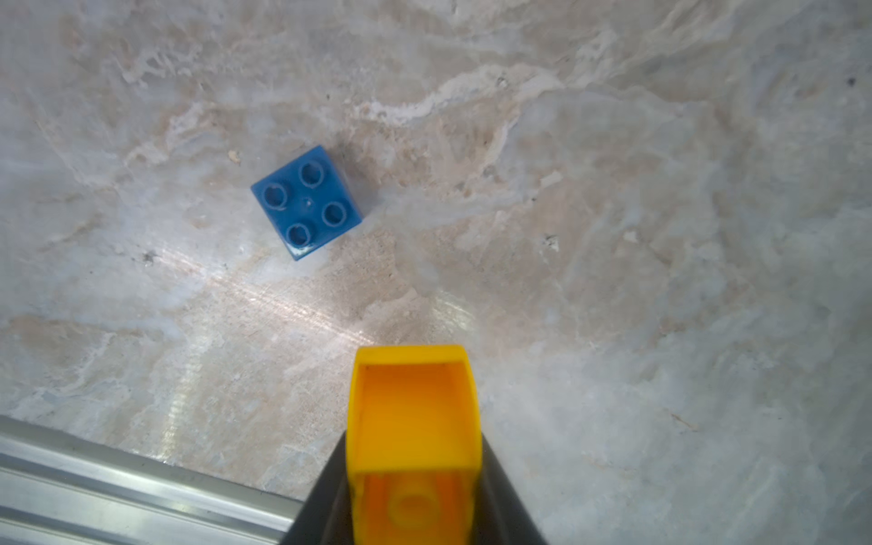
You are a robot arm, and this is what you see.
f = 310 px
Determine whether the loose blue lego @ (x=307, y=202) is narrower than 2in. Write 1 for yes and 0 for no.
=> 1
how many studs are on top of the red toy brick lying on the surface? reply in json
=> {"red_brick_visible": false, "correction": "the brick on the surface is blue, not red", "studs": 4}
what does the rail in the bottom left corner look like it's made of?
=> shiny metal, probably aluminium
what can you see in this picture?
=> there's a blue toy brick, a yellow block-like piece between dark gripper fingers, a silvery rail and a marbled stone-look surface.
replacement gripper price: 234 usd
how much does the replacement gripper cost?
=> the replacement gripper costs 234 usd.
